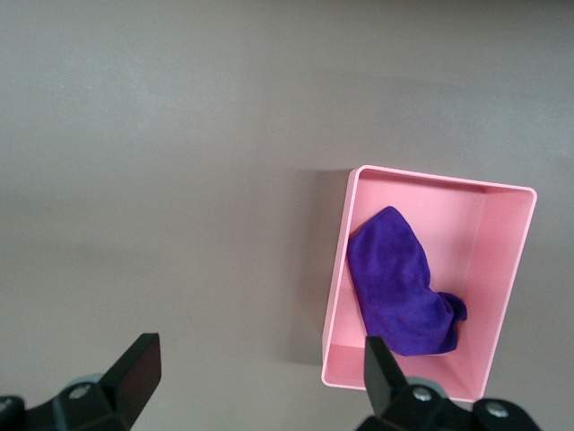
Prompt: What's the distance from my viewpoint to the point at (226, 350) in inches? Digits only.
Response: 23.7

Prompt: Which is further off, the point at (117, 162) or the point at (512, 405)?
Response: point at (117, 162)

Prompt: What's the distance to the point at (369, 202) from the camera position in inches? Digits only.
Response: 21.8

Prompt: What's the distance to the point at (44, 394) from the camera position in inches? Digits only.
Response: 24.4

Prompt: is the point at (346, 392) closer than 60 inches to the camera
Response: yes

